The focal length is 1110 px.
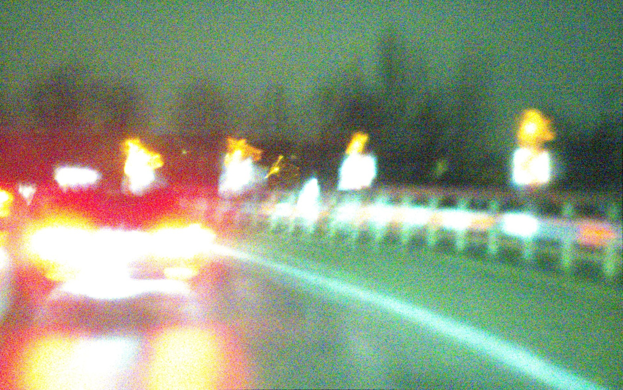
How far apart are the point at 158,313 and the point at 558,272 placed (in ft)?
29.7

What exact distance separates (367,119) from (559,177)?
8205 mm

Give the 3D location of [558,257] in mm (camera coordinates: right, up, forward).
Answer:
(3987, -1052, 17783)

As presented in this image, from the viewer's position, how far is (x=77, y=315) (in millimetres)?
10488

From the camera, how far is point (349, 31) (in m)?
25.2

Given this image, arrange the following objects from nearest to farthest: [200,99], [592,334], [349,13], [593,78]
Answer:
[592,334]
[593,78]
[349,13]
[200,99]

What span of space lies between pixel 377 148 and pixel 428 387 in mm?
16974

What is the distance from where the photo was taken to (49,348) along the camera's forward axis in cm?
1056

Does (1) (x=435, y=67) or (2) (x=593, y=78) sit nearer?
(2) (x=593, y=78)

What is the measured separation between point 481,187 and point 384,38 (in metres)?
8.01

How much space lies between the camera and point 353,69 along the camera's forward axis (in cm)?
2528

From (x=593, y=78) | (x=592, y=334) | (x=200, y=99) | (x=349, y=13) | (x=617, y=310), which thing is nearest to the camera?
(x=592, y=334)

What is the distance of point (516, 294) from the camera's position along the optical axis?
1539 cm

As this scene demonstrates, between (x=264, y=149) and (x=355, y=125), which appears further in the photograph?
(x=264, y=149)

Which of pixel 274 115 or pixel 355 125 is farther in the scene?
pixel 274 115

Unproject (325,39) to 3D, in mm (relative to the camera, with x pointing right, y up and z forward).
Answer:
(356, 3397, 25189)

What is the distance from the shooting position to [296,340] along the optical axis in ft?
36.3

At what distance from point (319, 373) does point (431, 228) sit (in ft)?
39.1

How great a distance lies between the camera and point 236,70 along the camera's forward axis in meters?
32.5

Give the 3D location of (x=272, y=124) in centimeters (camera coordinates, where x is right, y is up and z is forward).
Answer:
(-110, 193, 3270)

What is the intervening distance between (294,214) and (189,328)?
57.4 ft

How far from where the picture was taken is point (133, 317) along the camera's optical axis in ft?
34.9

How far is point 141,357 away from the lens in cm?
1046
